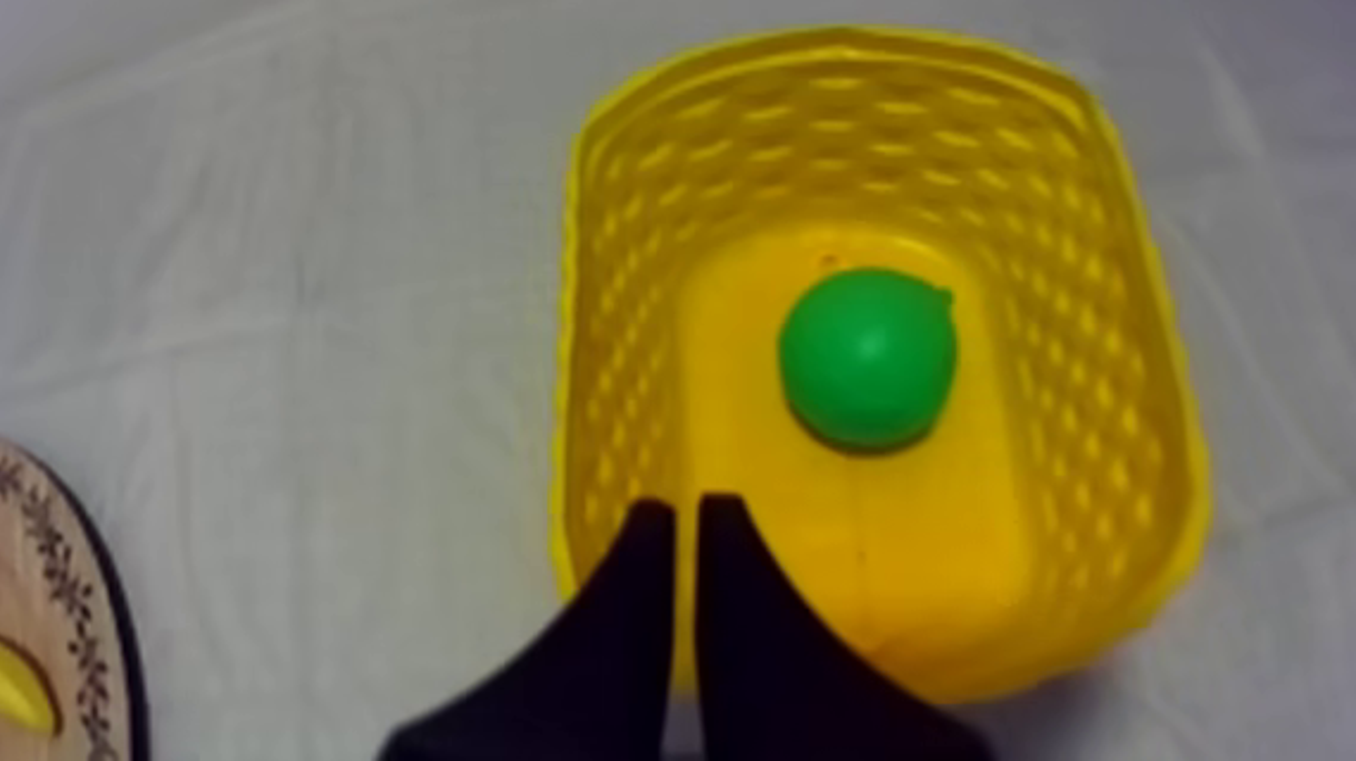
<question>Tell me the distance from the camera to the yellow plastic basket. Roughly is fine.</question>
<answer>Estimated at 0.31 m.</answer>
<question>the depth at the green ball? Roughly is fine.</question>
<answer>Maybe 0.30 m.</answer>
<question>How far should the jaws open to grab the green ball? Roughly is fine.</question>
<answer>Maybe 0.06 m.</answer>
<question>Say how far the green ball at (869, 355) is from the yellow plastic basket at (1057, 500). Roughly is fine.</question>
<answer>About 0.09 m.</answer>
